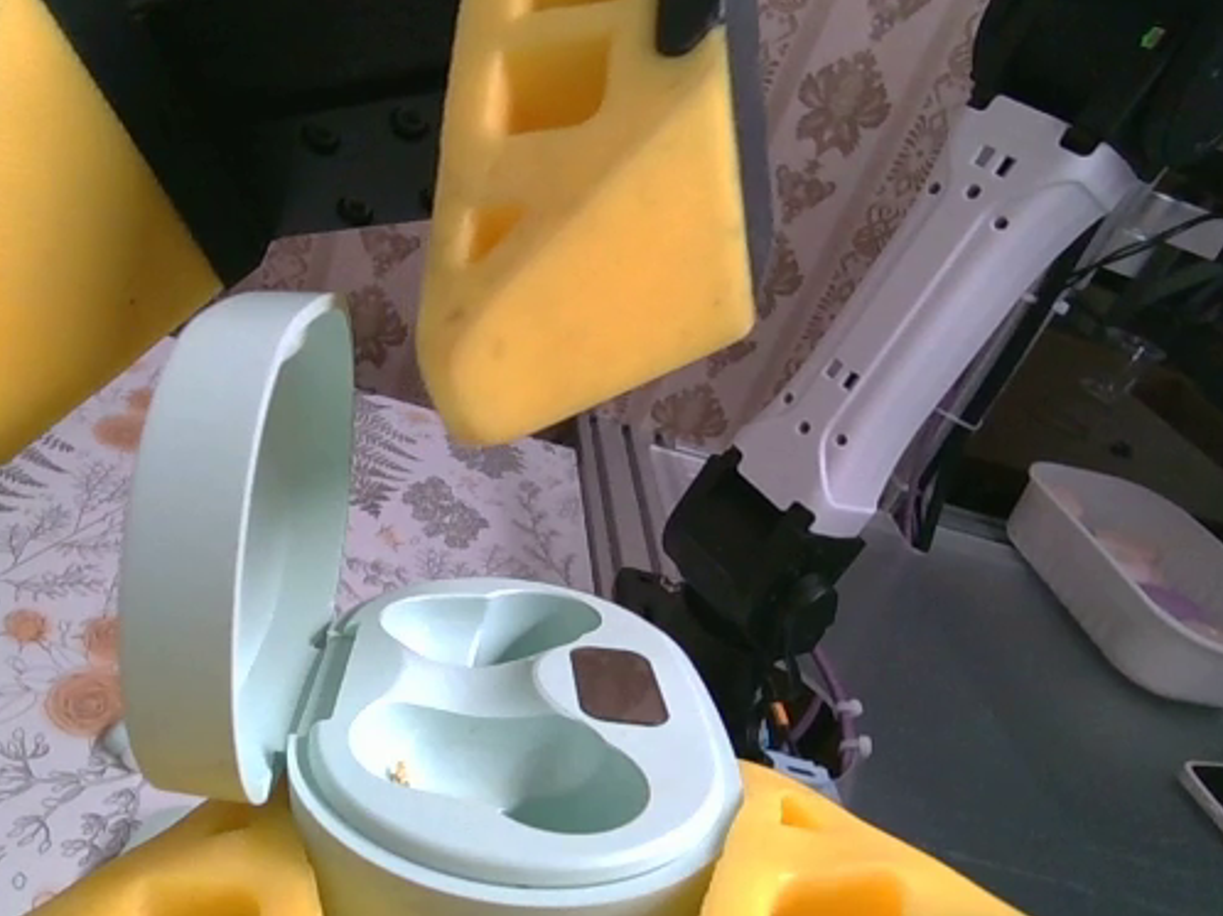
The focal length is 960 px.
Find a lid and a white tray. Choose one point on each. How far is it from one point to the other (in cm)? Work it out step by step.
Lid: pixel (202, 644), depth ≈ 6.6 cm
White tray: pixel (1069, 507), depth ≈ 84.5 cm
Difference in the image plane ≈ 53.4 cm
Depth difference = 84.5 − 6.6 = 77.9 cm
Straight-line distance = √(difference in the image plane² + depth difference²) = √(53.4² + 77.9²) = 94.4 cm
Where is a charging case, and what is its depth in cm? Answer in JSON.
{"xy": [502, 752], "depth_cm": 8.5}
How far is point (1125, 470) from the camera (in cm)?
124.0
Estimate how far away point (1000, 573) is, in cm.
80.6
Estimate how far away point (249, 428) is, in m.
0.06
